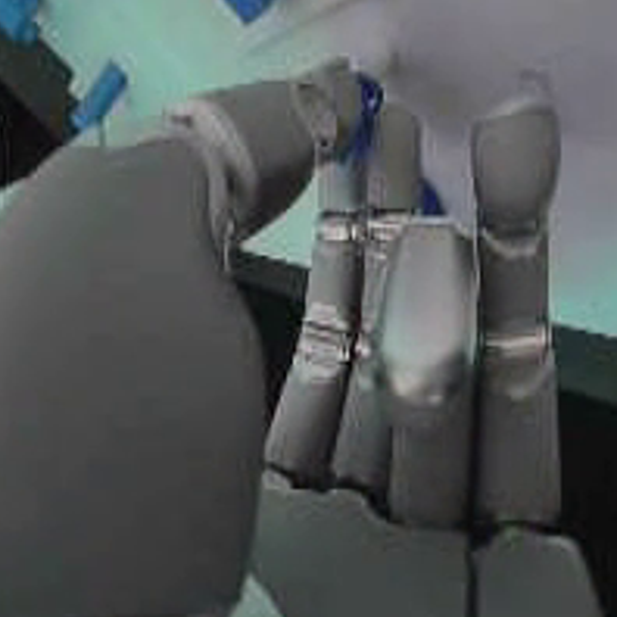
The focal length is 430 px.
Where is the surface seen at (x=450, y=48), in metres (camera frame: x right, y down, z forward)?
(0.043, -0.059, 0.110)

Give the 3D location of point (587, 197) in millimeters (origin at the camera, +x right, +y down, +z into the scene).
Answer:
(95, -27, 125)

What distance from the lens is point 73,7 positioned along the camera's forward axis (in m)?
0.20

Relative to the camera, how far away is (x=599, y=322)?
0.562ft

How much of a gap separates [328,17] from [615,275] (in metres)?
0.13

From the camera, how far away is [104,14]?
0.19 meters

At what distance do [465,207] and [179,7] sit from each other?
138 millimetres

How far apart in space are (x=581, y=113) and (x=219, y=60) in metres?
0.15

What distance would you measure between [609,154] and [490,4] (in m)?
0.05

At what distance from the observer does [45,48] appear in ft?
0.97

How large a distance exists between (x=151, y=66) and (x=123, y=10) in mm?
34

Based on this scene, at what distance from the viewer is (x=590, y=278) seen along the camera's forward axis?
0.506 feet

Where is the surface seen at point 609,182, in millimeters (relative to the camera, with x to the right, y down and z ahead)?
(97, -28, 114)

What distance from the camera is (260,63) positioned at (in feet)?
0.53

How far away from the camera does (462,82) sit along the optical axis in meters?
0.12

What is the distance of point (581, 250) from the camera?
0.15 metres

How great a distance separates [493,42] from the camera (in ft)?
0.33
